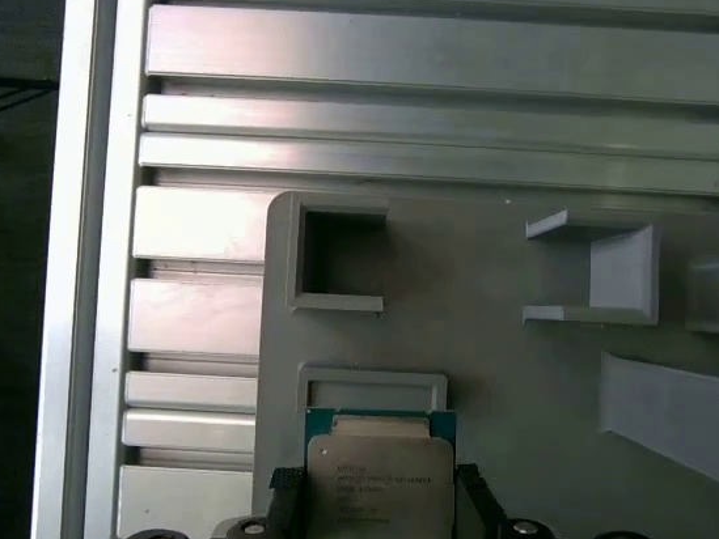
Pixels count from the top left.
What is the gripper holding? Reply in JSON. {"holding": "computer processor"}
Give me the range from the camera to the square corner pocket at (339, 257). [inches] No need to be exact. 8
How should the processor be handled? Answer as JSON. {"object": "processor", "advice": "Grip it gently by its edges and avoid touching the contacts underneath."}
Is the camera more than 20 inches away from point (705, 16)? nope
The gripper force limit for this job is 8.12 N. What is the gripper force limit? The gripper force limit is 8.12 N.
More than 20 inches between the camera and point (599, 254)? nope
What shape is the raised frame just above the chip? It is a rectangle.
